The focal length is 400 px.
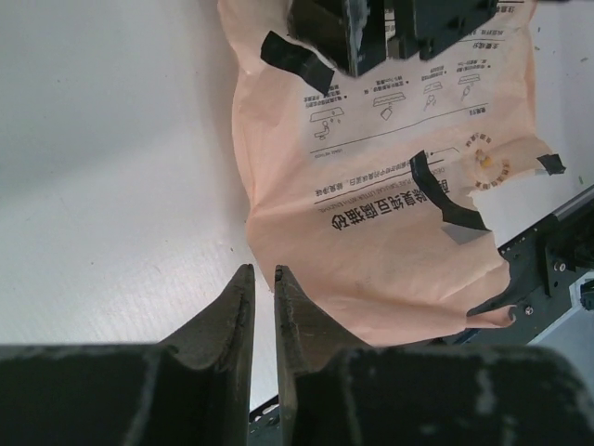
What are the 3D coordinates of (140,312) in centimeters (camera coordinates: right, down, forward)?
(-9.7, 5.6, 24.0)

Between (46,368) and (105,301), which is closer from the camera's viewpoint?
(46,368)

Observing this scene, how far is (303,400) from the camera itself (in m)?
0.049

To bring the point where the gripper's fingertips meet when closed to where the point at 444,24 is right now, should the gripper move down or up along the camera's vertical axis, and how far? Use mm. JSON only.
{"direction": "up", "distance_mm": 100}

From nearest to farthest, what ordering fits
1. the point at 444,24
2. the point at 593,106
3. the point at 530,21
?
the point at 444,24, the point at 530,21, the point at 593,106

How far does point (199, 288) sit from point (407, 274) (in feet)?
0.430

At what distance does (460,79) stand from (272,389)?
27.9 cm

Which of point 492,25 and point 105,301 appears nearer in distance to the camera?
point 105,301

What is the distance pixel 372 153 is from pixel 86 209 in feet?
0.636

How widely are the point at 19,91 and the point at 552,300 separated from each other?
19.71 inches

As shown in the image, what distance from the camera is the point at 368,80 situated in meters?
0.277

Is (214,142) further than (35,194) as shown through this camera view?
Yes

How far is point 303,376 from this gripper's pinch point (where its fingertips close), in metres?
0.106

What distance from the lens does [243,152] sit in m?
0.245

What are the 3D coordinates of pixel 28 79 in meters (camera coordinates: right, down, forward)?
(-0.136, -0.072, 0.190)

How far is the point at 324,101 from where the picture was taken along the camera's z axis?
0.268 meters

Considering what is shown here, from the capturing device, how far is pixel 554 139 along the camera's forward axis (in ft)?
1.299

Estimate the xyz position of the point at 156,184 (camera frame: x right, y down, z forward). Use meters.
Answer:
(-0.083, -0.023, 0.230)

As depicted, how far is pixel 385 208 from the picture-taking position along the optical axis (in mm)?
289

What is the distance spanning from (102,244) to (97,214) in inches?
0.71

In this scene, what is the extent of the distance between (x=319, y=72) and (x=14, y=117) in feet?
0.576

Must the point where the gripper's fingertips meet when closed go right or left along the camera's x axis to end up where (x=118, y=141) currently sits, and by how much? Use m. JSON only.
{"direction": "left", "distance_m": 0.088}

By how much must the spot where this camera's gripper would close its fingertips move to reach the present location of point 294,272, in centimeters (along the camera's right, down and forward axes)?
(1.1, 1.2, 9.3)

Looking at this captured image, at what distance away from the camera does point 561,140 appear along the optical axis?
1.313 feet

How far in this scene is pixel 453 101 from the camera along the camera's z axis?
32.0cm

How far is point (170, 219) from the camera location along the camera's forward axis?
0.238m

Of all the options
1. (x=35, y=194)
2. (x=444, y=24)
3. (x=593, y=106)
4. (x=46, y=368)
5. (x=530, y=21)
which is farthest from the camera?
(x=593, y=106)
